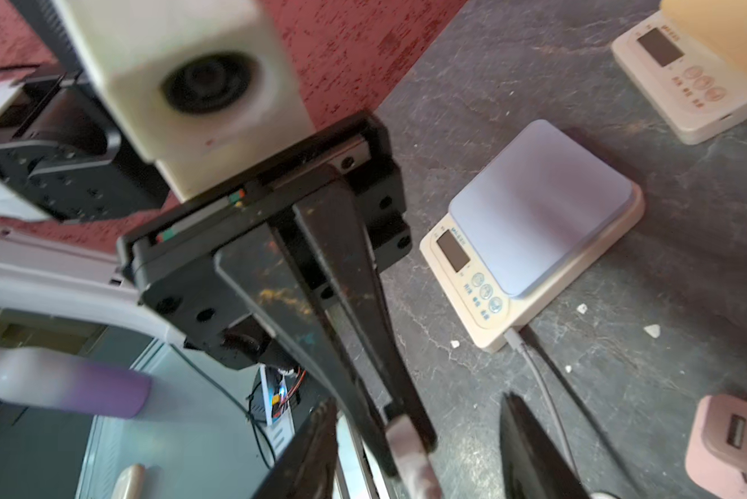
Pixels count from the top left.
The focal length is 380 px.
Please estimate the fingertips' distance from the electronic scale @ (548, 205). Give it in m. 0.254 m
